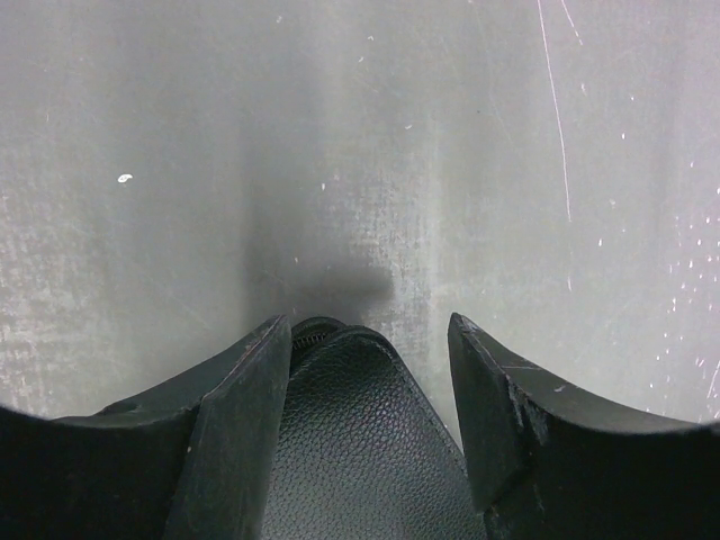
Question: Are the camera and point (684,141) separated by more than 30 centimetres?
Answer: No

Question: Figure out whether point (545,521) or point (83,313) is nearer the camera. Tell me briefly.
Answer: It's point (545,521).

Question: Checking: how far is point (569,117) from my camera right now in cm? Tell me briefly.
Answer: Its depth is about 18.3 centimetres.

